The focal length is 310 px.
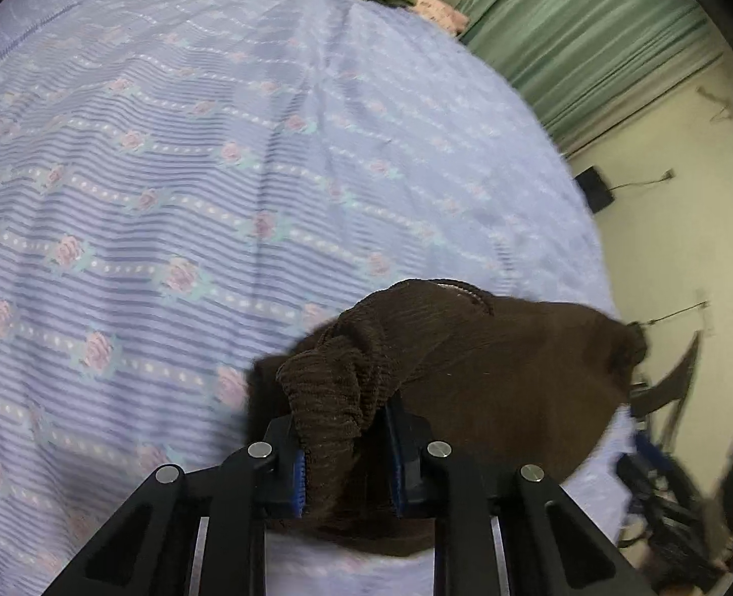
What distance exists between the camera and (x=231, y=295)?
0.17m

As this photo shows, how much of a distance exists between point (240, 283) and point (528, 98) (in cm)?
241.2

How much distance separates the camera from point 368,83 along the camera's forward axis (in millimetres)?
320

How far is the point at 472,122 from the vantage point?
1.433ft

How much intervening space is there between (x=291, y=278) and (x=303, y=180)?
81 mm

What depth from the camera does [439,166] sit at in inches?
12.62

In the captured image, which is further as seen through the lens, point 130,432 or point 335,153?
point 335,153

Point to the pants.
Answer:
[479, 374]

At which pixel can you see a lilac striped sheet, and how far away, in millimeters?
(150, 197), 158 millimeters

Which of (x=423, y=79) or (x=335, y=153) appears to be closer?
(x=335, y=153)

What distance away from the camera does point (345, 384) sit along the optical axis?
0.322 feet

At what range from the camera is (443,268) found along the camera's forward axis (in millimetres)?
262

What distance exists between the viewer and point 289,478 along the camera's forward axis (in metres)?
0.07

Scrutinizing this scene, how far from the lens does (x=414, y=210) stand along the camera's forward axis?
26.9 centimetres

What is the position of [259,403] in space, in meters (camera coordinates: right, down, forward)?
(-0.056, 0.055, 0.150)

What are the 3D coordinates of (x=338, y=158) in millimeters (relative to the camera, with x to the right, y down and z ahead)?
(-22, -117, 243)

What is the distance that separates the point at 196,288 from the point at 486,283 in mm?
251

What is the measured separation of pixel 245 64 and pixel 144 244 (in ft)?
0.74

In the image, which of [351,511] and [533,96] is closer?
[351,511]
